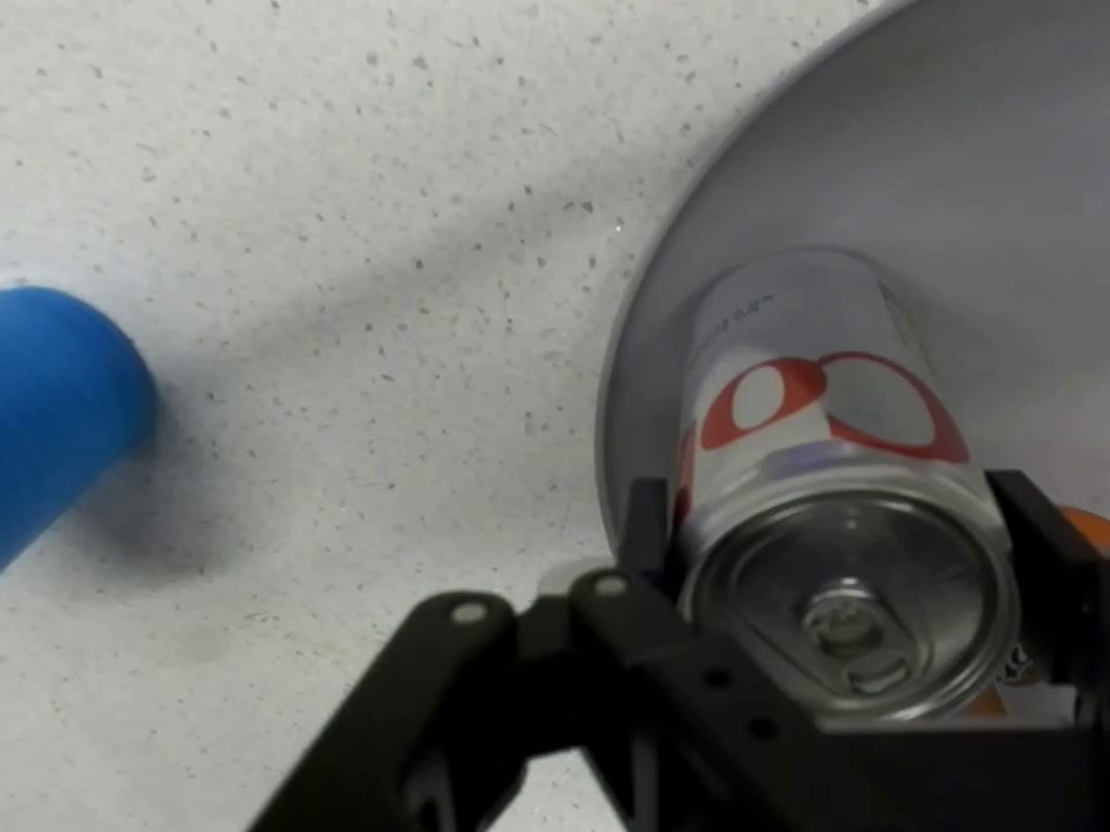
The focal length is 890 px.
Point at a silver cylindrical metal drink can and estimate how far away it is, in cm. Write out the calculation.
Pixel: (841, 531)
Edges: (678, 496), (983, 475)
Apparent size = √((983 - 678)² + (496 - 475)²) = 306 px
Real size ≈ 5.1 cm
Depth = focal length × real size / apparent size = 890 × 5.1 / 306 = 14.8 cm
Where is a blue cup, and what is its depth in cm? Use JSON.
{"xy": [12, 379], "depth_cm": 23.0}
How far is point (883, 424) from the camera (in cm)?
14.9
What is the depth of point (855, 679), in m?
0.146
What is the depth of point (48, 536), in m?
0.315
